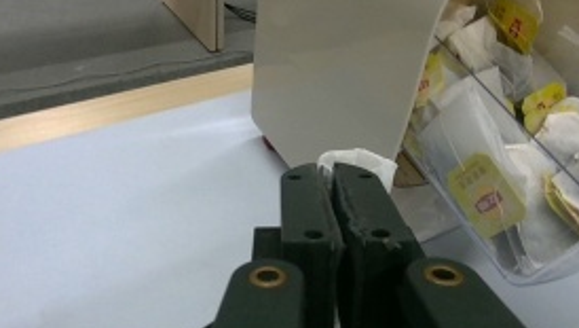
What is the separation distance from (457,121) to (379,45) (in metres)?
0.052

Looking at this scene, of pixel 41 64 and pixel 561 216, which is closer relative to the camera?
pixel 561 216

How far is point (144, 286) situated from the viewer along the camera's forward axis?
27.2 centimetres

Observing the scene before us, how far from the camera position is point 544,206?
0.189 meters

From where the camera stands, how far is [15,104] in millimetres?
1428

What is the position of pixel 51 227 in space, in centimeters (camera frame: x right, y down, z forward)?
(-15.4, 4.1, 29.6)

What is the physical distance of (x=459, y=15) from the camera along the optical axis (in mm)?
248

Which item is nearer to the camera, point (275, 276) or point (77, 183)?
point (275, 276)

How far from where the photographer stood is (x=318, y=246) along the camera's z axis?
0.079 meters

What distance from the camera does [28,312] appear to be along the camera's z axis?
0.251 m

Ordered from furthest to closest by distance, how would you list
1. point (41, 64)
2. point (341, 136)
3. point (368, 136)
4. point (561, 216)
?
point (41, 64) → point (341, 136) → point (368, 136) → point (561, 216)

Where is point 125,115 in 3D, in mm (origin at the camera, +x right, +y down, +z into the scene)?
(-151, -45, 424)

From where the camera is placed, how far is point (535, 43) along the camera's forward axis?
27.0cm

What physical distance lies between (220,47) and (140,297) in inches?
64.84

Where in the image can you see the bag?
(360, 164)

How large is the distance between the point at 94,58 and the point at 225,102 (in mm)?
1458

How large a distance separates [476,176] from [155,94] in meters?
0.347

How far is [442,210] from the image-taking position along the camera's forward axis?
0.282 meters
